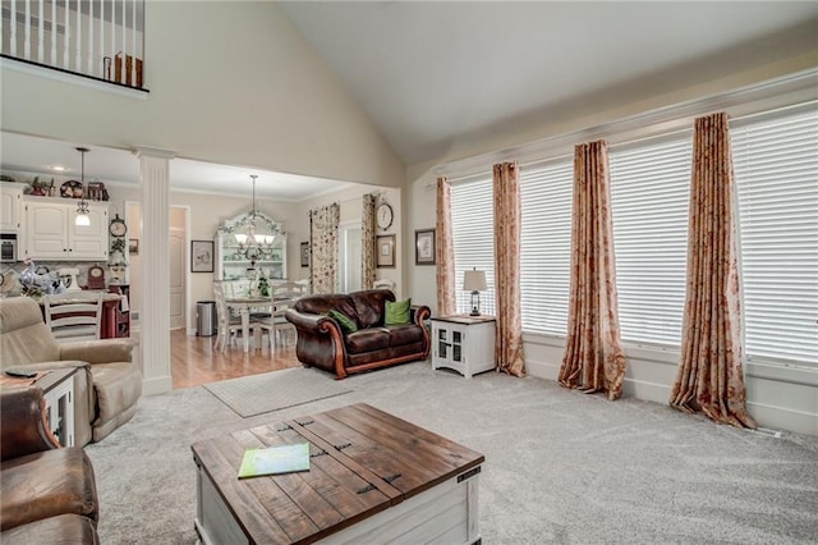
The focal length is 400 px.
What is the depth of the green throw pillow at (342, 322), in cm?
488.3
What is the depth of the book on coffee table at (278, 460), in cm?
171.1
